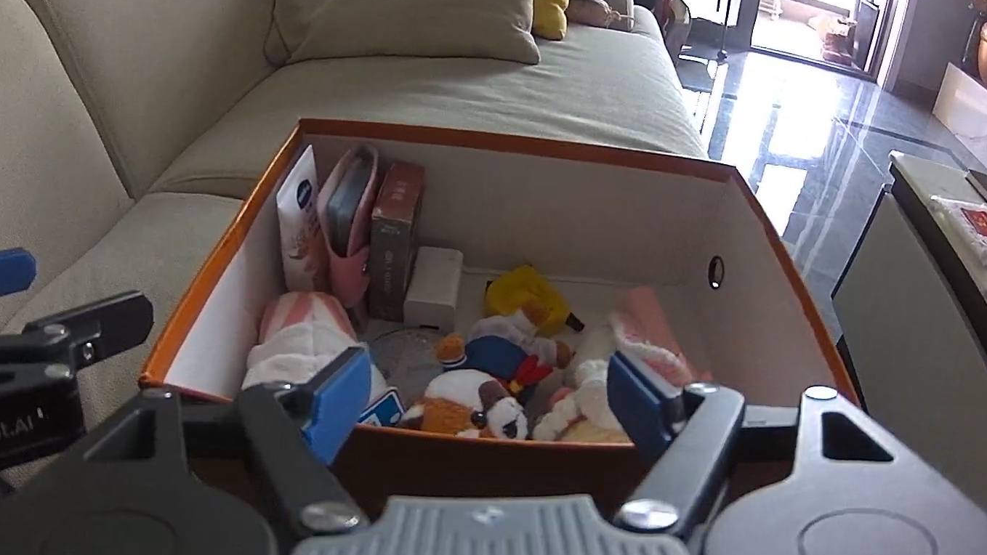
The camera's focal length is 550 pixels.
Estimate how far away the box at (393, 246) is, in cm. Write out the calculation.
Actual size: about 10.4 cm
Edge pixels: (387, 320), (400, 162)
Apparent size = sqrt((400 - 387)^2 + (320 - 162)^2) = 159 px
Distance from the camera = focal length * actual size / apparent size = 550 * 10.4 / 159 = 36.0 cm
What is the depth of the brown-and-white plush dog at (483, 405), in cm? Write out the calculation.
Actual size: about 4.9 cm
Edge pixels: (423, 396), (524, 411)
Apparent size = sqrt((524 - 423)^2 + (411 - 396)^2) = 102 px
Distance from the camera = focal length * actual size / apparent size = 550 * 4.9 / 102 = 26.4 cm
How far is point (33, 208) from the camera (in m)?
0.393
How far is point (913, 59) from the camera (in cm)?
205.7
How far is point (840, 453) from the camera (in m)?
0.069
